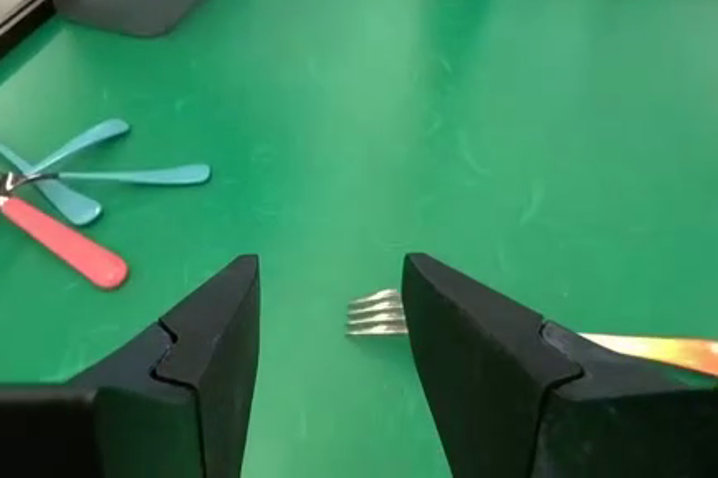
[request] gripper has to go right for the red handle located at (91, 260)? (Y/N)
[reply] N.
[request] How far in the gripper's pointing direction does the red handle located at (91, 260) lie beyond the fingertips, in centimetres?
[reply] 17.9 centimetres.
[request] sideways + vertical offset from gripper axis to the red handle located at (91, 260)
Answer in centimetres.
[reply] 12.1 centimetres to the left and 9.1 centimetres down.
